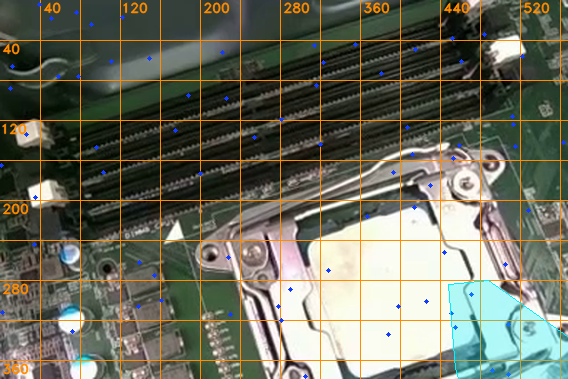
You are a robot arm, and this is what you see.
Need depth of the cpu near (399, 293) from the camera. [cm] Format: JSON {"value_cm": 16.8}
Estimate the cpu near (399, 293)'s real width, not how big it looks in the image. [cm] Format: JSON {"value_cm": 4.4}
